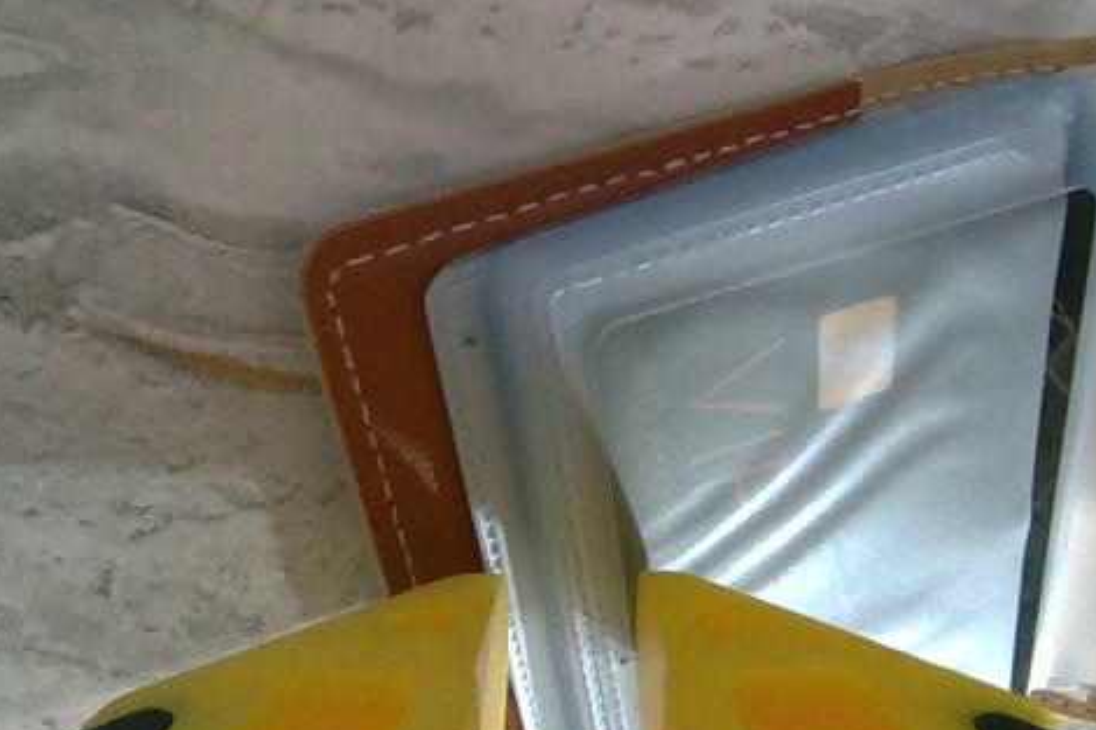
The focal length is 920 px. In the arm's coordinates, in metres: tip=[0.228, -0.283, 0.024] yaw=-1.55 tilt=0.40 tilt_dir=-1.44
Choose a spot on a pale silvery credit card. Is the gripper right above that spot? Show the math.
Pale silvery credit card: pixel (849, 465)
Going straight down, the gripper lands at: (568, 620)
Offset right in the image ≈ 0.032 m
Offset up in the image ≈ 0.012 m
Image right, in the arm's axes = (cos(yaw), sin(yaw)) = (cos(-1.55), sin(-1.55)) = (0.021, -1.000)
Image up, in the arm's axes = (-sin(yaw), cos(yaw)) = (1.000, 0.021)
Move = offset right * image right + offset up * image up = 0.032 * (0.021, -1.000) + 0.012 * (1.000, 0.021) = (0.013, -0.032) m
Target = tip + move = (0.228, -0.283) + (0.013, -0.032) = (0.241, -0.315) m
Distance to move = sqrt(0.013^2 + (-0.032)^2) = 0.035 m
Lined up (within 0.02 m)? 0.035 >= 0.02, so no
